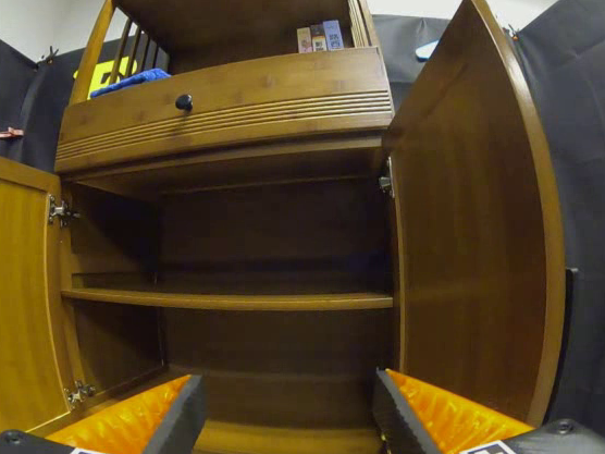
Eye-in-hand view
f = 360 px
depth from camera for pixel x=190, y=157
about 48.1cm
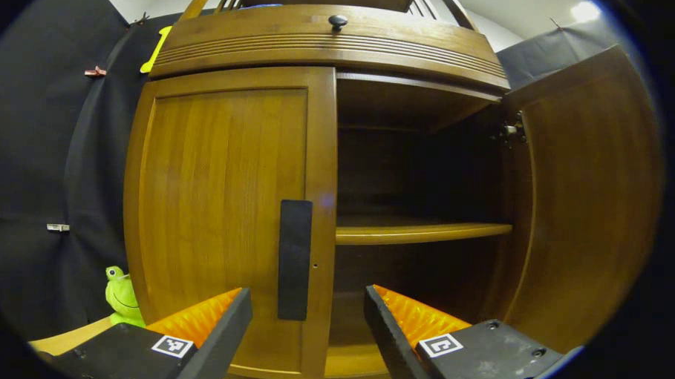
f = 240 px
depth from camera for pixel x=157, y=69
about 23.5cm
